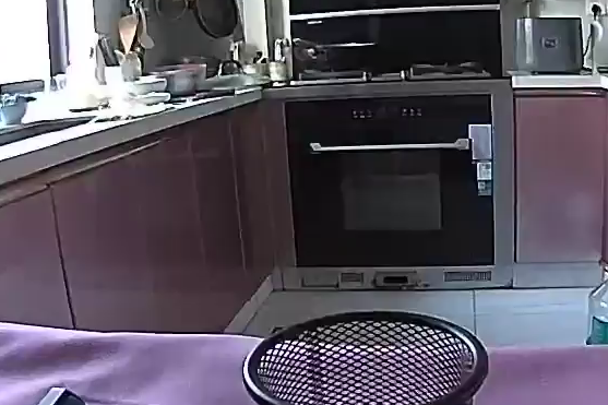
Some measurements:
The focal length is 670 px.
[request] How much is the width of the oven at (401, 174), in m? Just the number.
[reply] 0.807
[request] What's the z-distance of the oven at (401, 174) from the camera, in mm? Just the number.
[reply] 2428
